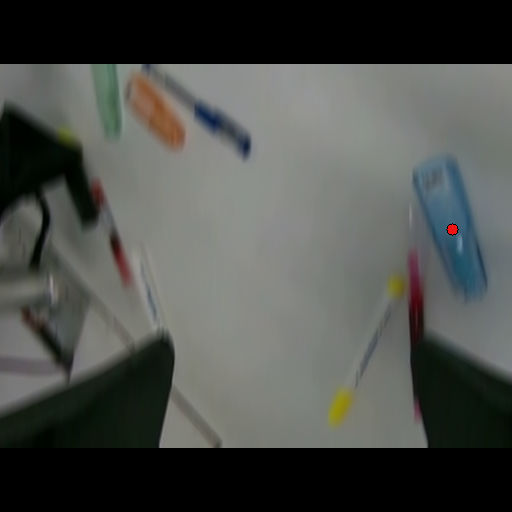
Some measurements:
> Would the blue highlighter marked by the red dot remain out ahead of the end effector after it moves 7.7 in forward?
nope
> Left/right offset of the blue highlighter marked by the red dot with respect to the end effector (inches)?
3.7 in to the right
